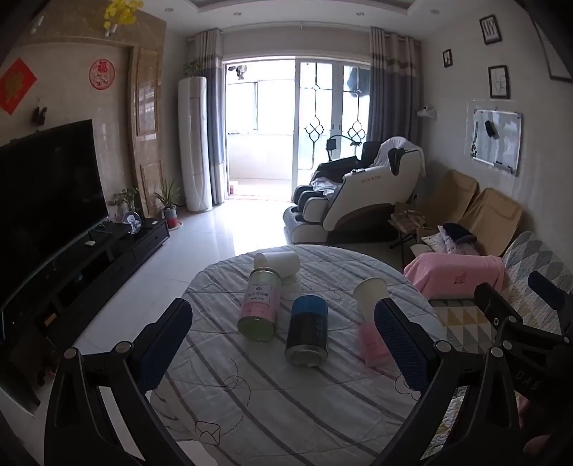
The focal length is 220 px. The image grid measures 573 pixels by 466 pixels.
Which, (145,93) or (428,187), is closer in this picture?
(145,93)

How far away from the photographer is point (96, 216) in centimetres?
122.9

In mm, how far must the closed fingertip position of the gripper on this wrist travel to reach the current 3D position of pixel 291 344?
206

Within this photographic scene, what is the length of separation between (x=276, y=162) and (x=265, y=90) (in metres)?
1.15

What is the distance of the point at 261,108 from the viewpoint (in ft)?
9.49

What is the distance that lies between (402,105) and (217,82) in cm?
234.4

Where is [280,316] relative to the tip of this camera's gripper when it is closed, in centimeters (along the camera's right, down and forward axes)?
(-0.1, 11.9, 27.2)

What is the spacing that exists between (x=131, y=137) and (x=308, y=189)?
185.9 centimetres

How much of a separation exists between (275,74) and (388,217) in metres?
2.54

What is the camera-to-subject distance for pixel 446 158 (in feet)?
5.55

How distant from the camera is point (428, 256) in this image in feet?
2.81

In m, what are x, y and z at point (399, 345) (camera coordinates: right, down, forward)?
(0.051, 0.048, 0.078)

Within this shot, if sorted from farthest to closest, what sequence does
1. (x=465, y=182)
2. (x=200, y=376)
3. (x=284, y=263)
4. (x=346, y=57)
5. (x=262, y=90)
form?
(x=262, y=90)
(x=346, y=57)
(x=465, y=182)
(x=284, y=263)
(x=200, y=376)

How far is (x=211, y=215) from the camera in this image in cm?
261.4

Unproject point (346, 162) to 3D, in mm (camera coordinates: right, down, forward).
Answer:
(691, -779, 2199)

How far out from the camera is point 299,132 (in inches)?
106.25

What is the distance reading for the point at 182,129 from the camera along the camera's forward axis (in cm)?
224.9

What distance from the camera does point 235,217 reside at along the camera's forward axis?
2584 millimetres

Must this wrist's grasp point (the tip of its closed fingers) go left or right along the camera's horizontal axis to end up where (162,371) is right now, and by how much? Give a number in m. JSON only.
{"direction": "left", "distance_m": 0.049}

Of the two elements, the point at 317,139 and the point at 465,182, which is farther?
the point at 317,139

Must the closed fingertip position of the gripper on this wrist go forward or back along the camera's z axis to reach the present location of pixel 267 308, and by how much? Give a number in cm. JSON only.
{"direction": "forward", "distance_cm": 21.5}

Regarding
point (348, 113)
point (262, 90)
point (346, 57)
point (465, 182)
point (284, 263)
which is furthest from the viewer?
point (262, 90)

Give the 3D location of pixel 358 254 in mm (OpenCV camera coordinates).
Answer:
(218, 52, 595)

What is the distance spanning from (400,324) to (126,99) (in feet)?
8.03

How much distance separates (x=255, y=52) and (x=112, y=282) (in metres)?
2.98

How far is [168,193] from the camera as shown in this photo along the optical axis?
2236mm

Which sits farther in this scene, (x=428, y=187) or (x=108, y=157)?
(x=428, y=187)
